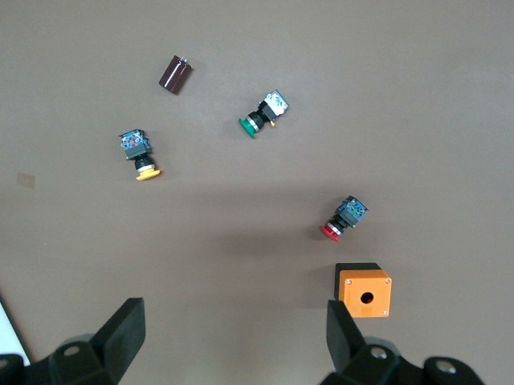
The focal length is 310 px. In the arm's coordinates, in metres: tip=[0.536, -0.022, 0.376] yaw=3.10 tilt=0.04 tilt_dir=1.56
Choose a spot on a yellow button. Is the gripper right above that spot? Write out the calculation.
Yellow button: pixel (140, 154)
Going straight down, the gripper lands at: (250, 193)
Error right in the image ≈ -0.173 m
Error up in the image ≈ 0.071 m
Image right, in the arm's axes = (cos(yaw), sin(yaw)) = (cos(3.10), sin(3.10)) = (-0.999, 0.042)
Image up, in the arm's axes = (-sin(yaw), cos(yaw)) = (-0.042, -0.999)
Move = error right * image right + error up * image up = -0.173 * (-0.999, 0.042) + 0.071 * (-0.042, -0.999) = (0.170, -0.078) m
Target = tip + move = (0.536, -0.022) + (0.170, -0.078) = (0.706, -0.100) m
Length of the move = sqrt(0.170^2 + (-0.078)^2) = 0.187 m
Lined up (within 0.02 m)? 0.187 >= 0.02, so no
